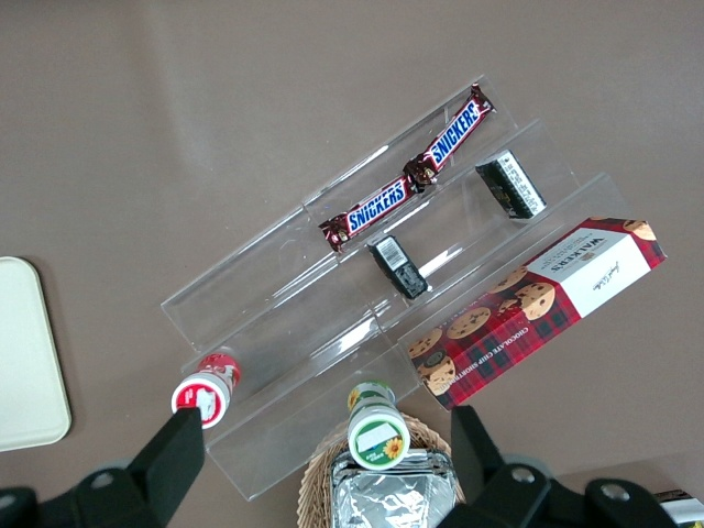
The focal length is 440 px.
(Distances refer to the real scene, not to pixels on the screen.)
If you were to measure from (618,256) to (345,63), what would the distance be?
39.0cm

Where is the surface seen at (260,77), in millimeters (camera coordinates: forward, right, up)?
(555, -125, 232)

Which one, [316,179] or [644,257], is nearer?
[644,257]

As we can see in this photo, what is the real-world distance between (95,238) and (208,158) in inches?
7.00

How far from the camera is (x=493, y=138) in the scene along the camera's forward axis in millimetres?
571

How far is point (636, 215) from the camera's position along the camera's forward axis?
59.4cm

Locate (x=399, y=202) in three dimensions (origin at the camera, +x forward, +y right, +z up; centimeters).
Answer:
(50.9, 4.8, 6.7)

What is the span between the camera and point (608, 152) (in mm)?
583

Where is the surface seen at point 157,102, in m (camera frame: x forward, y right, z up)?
(0.555, -0.254, 0.200)

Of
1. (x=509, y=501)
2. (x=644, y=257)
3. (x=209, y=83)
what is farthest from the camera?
(x=209, y=83)

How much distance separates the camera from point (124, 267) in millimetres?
570

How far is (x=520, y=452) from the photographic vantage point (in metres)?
0.638

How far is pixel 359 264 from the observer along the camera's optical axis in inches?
23.08

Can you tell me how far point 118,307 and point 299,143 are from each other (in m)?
0.320

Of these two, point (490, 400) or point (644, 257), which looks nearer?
point (644, 257)

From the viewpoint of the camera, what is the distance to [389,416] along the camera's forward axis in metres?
0.359

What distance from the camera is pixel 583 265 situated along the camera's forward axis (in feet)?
1.202

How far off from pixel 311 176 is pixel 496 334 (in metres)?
0.318

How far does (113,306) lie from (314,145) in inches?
13.22

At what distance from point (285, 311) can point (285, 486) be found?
0.256m

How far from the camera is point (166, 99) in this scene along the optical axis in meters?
0.555

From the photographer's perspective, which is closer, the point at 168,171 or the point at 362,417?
the point at 362,417

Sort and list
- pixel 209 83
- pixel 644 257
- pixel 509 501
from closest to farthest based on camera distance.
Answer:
pixel 509 501, pixel 644 257, pixel 209 83
